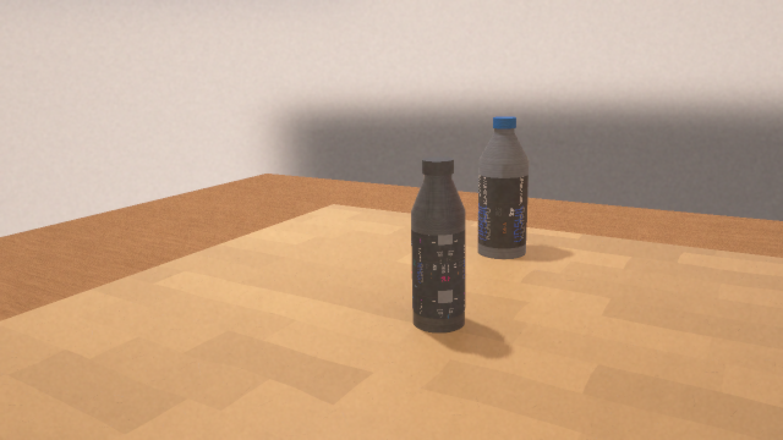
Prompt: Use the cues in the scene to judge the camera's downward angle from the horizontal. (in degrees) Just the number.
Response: 15

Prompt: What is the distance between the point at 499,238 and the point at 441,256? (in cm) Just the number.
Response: 24

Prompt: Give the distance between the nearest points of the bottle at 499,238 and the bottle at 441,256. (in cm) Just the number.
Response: 18

